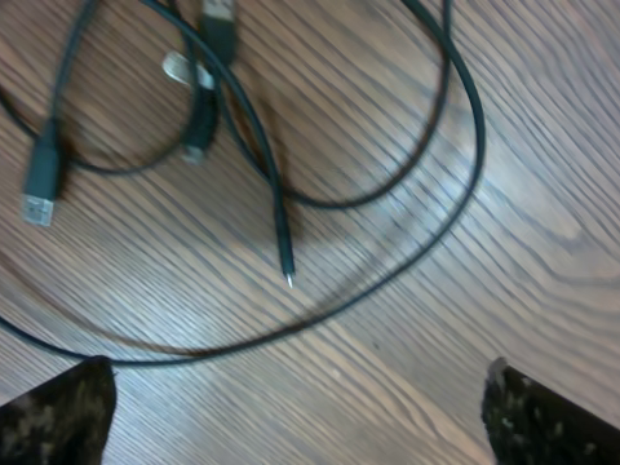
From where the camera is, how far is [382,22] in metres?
0.186

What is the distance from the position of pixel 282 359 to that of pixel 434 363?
8.6cm

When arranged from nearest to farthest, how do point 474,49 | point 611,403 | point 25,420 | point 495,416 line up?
point 25,420 → point 495,416 → point 474,49 → point 611,403

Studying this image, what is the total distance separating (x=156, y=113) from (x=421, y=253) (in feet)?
0.485

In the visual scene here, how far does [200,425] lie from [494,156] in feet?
0.727

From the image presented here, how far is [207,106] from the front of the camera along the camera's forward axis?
193 millimetres

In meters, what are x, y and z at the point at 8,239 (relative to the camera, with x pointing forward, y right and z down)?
(0.215, -0.158, 0.004)

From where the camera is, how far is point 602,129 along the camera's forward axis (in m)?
0.201

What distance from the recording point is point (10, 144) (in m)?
0.201

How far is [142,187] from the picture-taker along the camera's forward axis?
0.208 meters

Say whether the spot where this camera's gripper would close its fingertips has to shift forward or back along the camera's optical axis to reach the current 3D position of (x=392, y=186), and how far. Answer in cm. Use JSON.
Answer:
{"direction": "forward", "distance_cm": 11.2}

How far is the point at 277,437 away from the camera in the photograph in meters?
0.251

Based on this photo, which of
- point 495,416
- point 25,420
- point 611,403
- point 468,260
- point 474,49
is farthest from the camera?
point 611,403

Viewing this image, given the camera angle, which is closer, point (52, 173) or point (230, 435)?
point (52, 173)

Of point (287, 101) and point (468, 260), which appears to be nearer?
point (287, 101)

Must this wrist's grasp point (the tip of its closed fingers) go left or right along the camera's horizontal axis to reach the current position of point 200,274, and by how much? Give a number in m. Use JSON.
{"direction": "left", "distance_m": 0.056}

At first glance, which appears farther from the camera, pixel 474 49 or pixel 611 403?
pixel 611 403

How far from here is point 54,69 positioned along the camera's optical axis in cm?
19.1

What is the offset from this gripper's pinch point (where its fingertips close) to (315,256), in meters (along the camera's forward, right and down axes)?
(0.123, 0.005, -0.022)

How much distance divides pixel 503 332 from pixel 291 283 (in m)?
0.120

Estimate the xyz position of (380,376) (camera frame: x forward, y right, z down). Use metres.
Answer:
(0.239, 0.040, 0.082)

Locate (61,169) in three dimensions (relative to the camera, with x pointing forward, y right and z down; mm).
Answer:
(200, -120, -30)

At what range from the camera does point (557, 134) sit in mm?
201

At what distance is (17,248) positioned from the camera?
217mm

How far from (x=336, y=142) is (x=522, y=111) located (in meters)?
0.089

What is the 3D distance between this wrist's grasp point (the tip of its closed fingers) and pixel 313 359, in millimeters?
145

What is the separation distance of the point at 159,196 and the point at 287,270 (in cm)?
7.4
